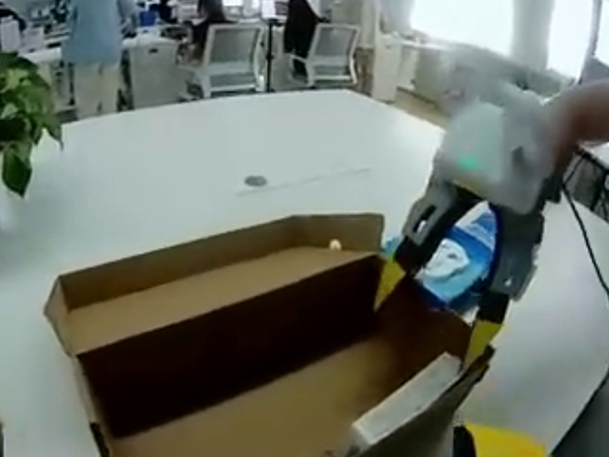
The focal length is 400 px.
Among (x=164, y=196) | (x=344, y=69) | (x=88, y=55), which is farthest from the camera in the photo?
(x=344, y=69)

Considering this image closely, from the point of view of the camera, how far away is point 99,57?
226.8 centimetres

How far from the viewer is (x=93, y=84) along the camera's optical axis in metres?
2.415

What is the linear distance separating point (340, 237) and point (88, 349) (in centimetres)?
28.8

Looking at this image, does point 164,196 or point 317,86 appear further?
point 317,86

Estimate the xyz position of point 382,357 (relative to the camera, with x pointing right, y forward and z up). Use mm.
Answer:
(82, 386, -128)

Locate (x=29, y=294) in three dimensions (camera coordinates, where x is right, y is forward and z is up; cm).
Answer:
(-32.8, 39.4, -8.0)

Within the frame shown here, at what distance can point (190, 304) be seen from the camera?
0.320 metres

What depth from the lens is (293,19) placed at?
3035mm

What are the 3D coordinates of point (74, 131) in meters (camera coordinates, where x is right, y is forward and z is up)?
(-0.580, 0.886, 0.258)

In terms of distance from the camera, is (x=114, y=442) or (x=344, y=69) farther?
(x=344, y=69)

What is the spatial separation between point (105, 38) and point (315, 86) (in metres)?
1.652

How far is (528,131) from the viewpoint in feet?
0.699

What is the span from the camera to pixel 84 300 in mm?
372

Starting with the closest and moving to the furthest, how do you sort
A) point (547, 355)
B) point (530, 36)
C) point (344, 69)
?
point (547, 355) → point (344, 69) → point (530, 36)

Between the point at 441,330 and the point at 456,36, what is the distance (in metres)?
4.883

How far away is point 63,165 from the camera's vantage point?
0.708 meters

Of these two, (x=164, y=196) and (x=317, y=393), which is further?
(x=164, y=196)

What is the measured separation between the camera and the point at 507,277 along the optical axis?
0.880 feet

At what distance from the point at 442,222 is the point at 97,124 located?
3.120ft

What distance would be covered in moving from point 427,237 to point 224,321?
6.87 inches

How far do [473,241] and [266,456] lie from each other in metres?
0.385

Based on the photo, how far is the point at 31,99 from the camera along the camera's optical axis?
44.2 cm
